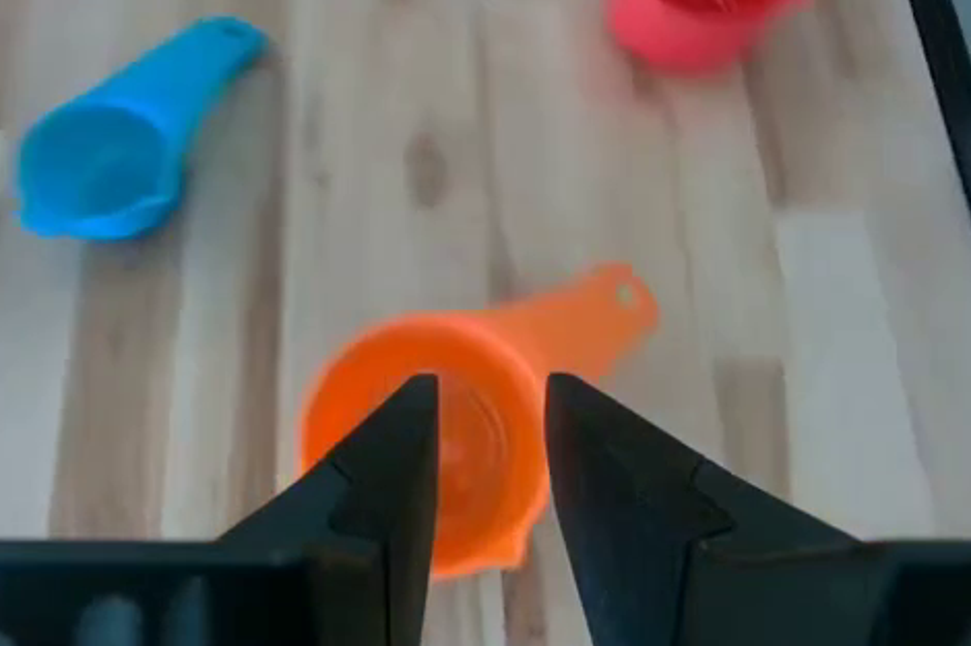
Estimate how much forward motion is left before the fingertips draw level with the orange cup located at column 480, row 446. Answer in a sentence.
Only counting the approach direction, the orange cup located at column 480, row 446 is forward of the fingertip plane by 10.0 centimeters.
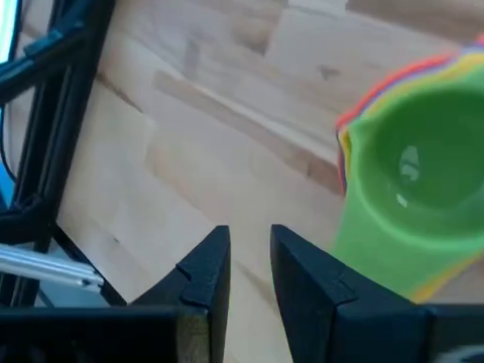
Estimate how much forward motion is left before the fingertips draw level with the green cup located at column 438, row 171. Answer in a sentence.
Only counting the approach direction, the green cup located at column 438, row 171 is forward of the fingertip plane by 4.2 centimeters.
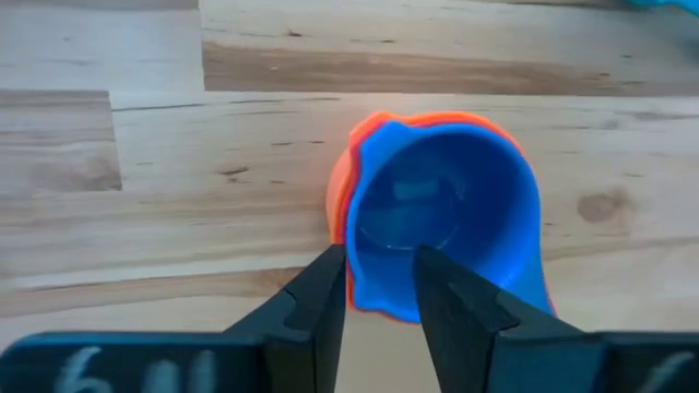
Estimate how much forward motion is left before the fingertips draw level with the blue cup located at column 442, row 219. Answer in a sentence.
Only counting the approach direction, the blue cup located at column 442, row 219 is forward of the fingertip plane by 6.6 centimeters.
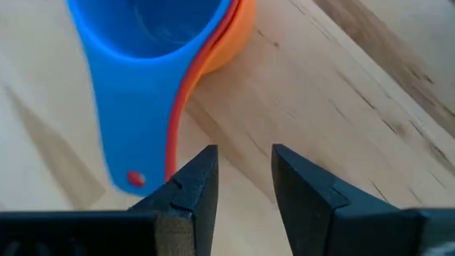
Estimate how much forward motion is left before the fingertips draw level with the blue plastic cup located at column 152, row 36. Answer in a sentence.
Only counting the approach direction, the blue plastic cup located at column 152, row 36 is forward of the fingertip plane by 5.9 centimeters.
